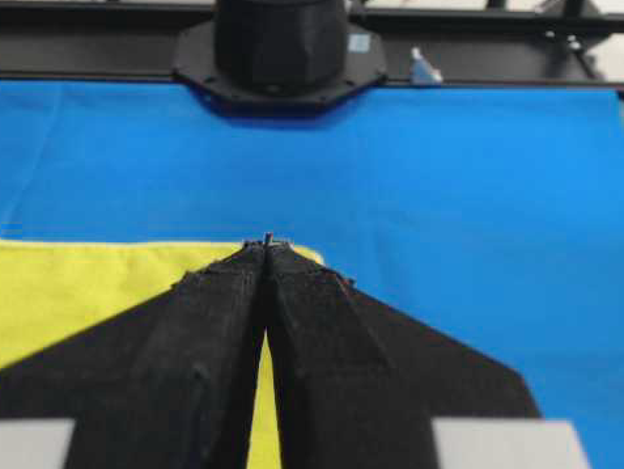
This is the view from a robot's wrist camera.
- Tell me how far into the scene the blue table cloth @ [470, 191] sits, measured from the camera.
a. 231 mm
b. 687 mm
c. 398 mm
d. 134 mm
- b. 687 mm
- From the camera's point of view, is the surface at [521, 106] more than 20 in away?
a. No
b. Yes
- b. Yes
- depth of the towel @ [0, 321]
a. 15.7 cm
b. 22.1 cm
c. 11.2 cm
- c. 11.2 cm
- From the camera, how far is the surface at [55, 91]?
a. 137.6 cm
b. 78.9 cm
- b. 78.9 cm
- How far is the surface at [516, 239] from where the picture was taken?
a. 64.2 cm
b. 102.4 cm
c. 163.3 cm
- a. 64.2 cm
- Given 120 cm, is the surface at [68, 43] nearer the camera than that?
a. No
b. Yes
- b. Yes
